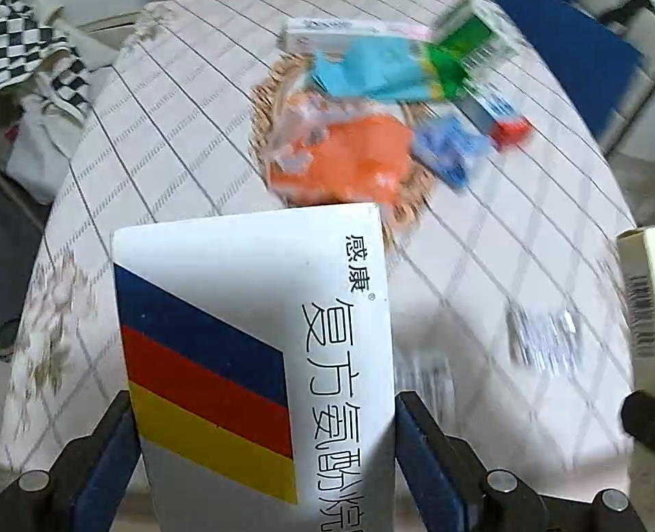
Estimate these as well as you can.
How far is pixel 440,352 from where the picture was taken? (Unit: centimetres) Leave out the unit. 32
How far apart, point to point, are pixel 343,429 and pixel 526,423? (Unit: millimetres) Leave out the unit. 263
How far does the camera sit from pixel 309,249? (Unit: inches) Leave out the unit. 4
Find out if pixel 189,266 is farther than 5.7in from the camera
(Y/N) N
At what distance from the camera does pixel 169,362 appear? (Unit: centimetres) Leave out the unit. 10
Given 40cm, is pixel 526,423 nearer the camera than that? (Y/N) Y
